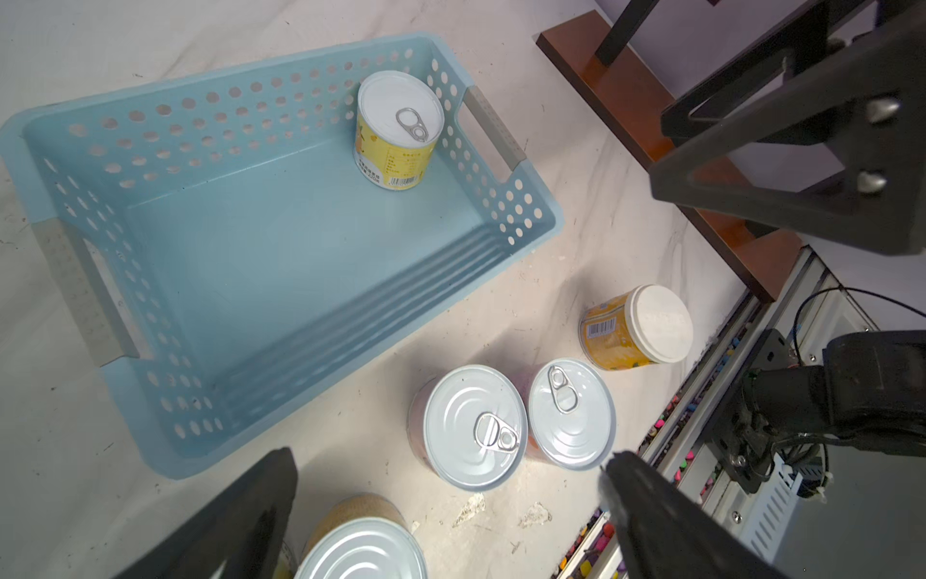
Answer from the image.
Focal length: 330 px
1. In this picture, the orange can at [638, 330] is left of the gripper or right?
right
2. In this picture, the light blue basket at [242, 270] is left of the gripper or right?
left
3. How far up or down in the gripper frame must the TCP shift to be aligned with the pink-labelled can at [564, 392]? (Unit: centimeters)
down 9.3 cm
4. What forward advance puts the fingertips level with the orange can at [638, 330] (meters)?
0.166 m
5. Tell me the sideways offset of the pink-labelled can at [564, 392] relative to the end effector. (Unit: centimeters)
right 8.4 cm
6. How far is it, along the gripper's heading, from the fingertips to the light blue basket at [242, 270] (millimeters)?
176 mm
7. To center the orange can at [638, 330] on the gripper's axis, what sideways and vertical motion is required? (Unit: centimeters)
right 15.4 cm, down 6.7 cm
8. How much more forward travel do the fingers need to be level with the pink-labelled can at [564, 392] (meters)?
0.125 m
